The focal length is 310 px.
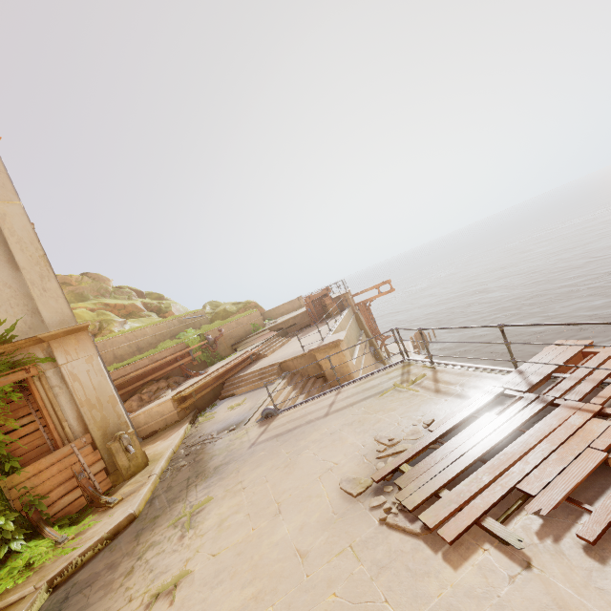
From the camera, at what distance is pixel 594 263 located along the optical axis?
37.3 meters

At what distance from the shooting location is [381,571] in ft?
10.5

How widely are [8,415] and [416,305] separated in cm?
5801

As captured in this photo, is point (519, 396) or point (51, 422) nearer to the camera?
point (519, 396)

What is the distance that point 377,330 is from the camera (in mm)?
24781

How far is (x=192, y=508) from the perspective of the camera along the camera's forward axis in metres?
5.96

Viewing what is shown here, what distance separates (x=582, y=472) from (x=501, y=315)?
35163 millimetres

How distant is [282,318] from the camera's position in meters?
25.0

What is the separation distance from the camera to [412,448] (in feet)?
15.6

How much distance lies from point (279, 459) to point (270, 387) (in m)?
6.27

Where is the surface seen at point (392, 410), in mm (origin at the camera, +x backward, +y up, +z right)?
(-6441, -2204, 1842)

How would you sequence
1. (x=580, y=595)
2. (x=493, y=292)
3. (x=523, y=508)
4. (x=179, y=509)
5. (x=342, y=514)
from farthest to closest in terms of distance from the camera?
(x=493, y=292), (x=179, y=509), (x=342, y=514), (x=523, y=508), (x=580, y=595)

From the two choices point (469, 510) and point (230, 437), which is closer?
point (469, 510)

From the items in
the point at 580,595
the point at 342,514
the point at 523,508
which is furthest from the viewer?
the point at 342,514

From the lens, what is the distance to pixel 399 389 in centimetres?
724

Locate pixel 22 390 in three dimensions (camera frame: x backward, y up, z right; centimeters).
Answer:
(-764, -214, -708)

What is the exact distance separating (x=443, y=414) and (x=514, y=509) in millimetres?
2298

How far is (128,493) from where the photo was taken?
296 inches

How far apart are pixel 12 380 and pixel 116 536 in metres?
4.50

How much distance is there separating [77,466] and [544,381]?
10595mm

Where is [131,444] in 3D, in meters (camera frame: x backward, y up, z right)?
(-8.60, -3.91, -4.91)

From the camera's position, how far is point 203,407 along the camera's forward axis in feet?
44.6

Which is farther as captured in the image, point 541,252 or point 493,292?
point 541,252
